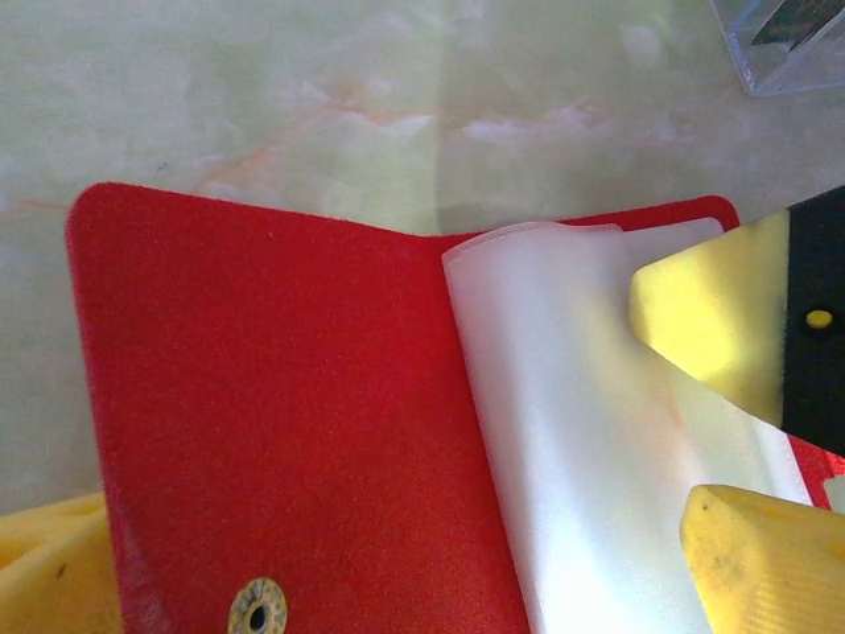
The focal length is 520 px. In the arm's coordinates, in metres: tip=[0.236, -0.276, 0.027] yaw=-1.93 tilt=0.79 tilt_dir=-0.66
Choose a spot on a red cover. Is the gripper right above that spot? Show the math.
Red cover: at (288, 436)
Going straight down, the gripper lands at: (415, 475)
Gap right in the image ~ -0.025 m
Gap up in the image ~ 0.007 m
Image right, in the arm's axes = (cos(yaw), sin(yaw)) = (cos(-1.93), sin(-1.93)) = (-0.352, -0.936)
Image up, in the arm's axes = (-sin(yaw), cos(yaw)) = (0.936, -0.352)
Move = gap right * image right + gap up * image up = -0.025 * (-0.352, -0.936) + 0.007 * (0.936, -0.352) = (0.015, 0.021) m
Goal = tip + move = (0.236, -0.276) + (0.015, 0.021) = (0.251, -0.255) m
Length of the move = sqrt(0.015**2 + 0.021**2) = 0.026 m
Lined up (within 0.02 m)? 0.026 >= 0.02, so no
